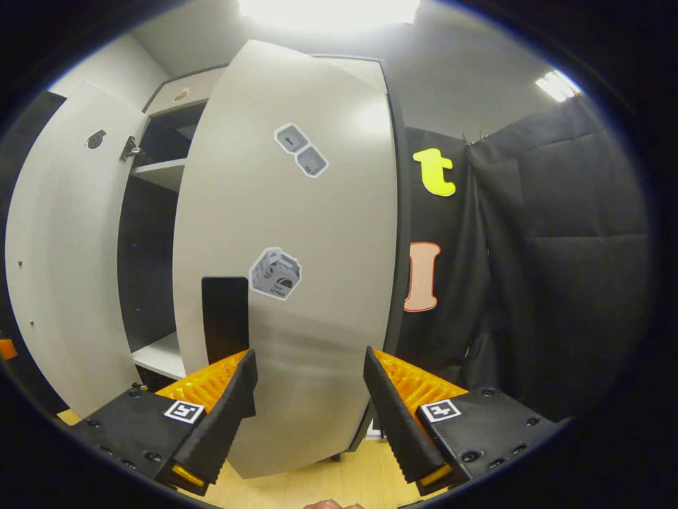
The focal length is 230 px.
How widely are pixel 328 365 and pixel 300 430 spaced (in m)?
0.157

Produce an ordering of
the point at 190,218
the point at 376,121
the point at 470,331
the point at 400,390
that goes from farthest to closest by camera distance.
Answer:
the point at 470,331 > the point at 376,121 > the point at 190,218 > the point at 400,390

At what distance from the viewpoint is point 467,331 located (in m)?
0.813

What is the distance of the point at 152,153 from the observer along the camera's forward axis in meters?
0.312

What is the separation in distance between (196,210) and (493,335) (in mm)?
1072

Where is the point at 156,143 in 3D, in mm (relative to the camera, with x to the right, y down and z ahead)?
(-388, -286, 313)

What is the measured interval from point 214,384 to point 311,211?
8.45 inches

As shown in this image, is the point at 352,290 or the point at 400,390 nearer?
the point at 400,390

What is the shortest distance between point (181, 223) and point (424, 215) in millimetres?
819

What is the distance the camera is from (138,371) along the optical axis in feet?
0.877

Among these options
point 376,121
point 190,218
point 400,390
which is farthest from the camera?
point 376,121

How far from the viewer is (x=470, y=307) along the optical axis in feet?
2.700

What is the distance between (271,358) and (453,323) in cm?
83.4

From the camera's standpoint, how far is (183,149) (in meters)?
0.423

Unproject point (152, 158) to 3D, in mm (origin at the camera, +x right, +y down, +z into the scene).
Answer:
(-390, -245, 314)

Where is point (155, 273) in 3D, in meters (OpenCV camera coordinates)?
(-0.422, 0.048, 0.393)

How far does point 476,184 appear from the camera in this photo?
0.877 m

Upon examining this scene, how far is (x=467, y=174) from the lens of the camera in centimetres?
90.5

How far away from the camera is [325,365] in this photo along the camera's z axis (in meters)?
0.253

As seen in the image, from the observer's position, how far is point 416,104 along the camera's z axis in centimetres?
98.9

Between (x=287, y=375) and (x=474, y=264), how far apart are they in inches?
35.06

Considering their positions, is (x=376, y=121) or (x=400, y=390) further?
(x=376, y=121)
